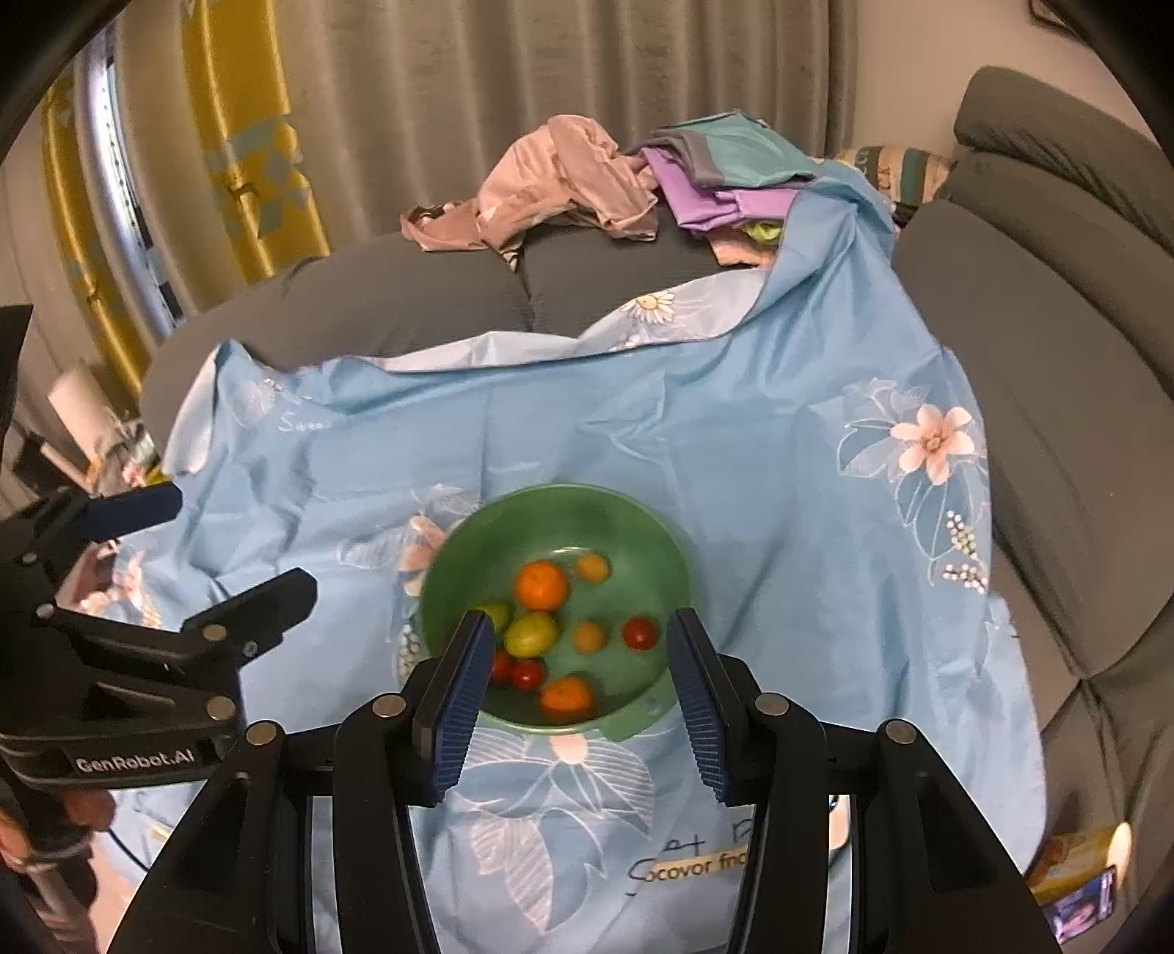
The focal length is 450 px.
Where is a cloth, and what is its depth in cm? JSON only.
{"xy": [569, 166], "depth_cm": 47.4}
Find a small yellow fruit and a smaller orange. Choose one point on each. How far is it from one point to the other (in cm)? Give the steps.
Small yellow fruit: pixel (588, 637), depth ≈ 35.2 cm
Smaller orange: pixel (540, 584), depth ≈ 36.9 cm
Difference in the image plane ≈ 5.7 cm
Depth difference = 36.9 − 35.2 = 1.7 cm
Straight-line distance = √(difference in the image plane² + depth difference²) = √(5.7² + 1.7²) = 5.9 cm
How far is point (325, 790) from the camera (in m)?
0.061
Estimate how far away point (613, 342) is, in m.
0.569
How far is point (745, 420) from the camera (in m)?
0.538
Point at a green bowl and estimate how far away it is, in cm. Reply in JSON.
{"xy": [552, 521], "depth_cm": 39.8}
